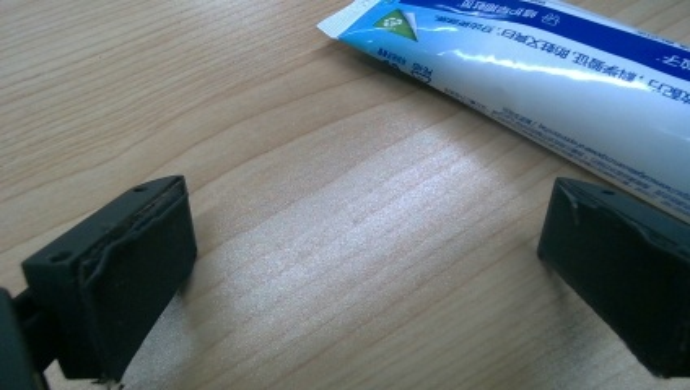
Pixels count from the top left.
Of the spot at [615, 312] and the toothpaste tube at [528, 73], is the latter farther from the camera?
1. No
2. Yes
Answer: 2
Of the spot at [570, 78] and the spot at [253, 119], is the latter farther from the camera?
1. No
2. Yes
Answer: 2
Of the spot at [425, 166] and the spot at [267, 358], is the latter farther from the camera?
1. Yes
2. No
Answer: 2
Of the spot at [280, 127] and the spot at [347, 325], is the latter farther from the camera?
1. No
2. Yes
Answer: 1
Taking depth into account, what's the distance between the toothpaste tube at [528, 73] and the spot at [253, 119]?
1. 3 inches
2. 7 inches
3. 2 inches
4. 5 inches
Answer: 1
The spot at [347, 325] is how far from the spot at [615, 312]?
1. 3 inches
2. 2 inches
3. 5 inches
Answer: 2
